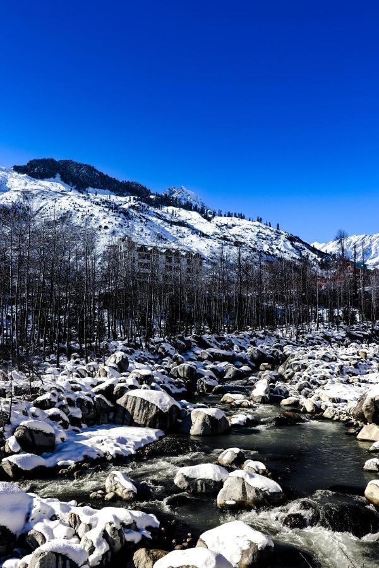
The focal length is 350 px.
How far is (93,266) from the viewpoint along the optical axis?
107ft

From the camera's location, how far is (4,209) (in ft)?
90.3

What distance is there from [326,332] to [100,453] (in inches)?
1626

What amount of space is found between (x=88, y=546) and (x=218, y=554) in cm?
288

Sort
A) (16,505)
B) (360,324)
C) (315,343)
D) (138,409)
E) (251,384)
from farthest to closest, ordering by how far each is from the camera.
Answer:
(360,324) → (315,343) → (251,384) → (138,409) → (16,505)

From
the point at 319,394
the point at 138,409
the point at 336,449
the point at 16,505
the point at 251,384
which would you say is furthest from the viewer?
the point at 251,384

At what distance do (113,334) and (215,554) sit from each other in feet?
112

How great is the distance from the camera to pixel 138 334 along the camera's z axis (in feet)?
144

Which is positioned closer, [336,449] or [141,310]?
[336,449]

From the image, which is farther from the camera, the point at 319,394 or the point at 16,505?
the point at 319,394

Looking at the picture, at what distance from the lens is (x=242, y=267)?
2416 inches

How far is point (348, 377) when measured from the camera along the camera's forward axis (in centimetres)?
2647

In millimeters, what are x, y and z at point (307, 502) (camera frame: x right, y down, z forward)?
(3462, 6432, 10219)

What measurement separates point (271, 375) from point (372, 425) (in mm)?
13606

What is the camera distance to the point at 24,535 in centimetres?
814

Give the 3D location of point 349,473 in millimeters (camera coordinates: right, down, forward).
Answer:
(5728, 6767, 12438)

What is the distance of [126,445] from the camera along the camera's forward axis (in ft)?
48.8

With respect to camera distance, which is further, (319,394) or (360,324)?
(360,324)

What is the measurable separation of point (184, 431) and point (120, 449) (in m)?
3.87

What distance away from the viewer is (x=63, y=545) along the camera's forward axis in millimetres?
7000

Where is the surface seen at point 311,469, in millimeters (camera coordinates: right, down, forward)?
(4527, 6902, 12945)

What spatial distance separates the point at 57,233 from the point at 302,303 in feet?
139

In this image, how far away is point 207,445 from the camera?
50.7 feet
